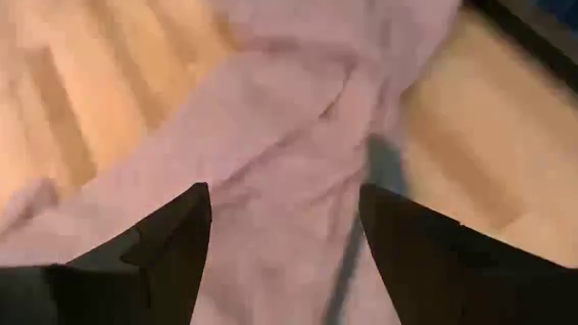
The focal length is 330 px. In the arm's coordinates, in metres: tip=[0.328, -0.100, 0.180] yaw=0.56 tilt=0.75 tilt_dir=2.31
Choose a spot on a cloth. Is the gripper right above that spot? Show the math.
Cloth: pixel (318, 151)
Going straight down, the gripper lands at: (309, 241)
Offset right in the image ≈ 0.012 m
Offset up in the image ≈ 0.069 m
Image right, in the arm's axes = (cos(yaw), sin(yaw)) = (cos(0.56), sin(0.56)) = (0.847, 0.531)
Image up, in the arm's axes = (-sin(yaw), cos(yaw)) = (-0.531, 0.847)
Move = offset right × image right + offset up × image up = 0.012 × (0.847, 0.531) + 0.069 × (-0.531, 0.847) = (-0.026, 0.065) m
Goal = tip + move = (0.328, -0.100) + (-0.026, 0.065) = (0.302, -0.035) m
Distance to move = √((-0.026)² + 0.065²) = 0.070 m
Lined up (within 0.02 m)? 0.070 ≥ 0.02, so no
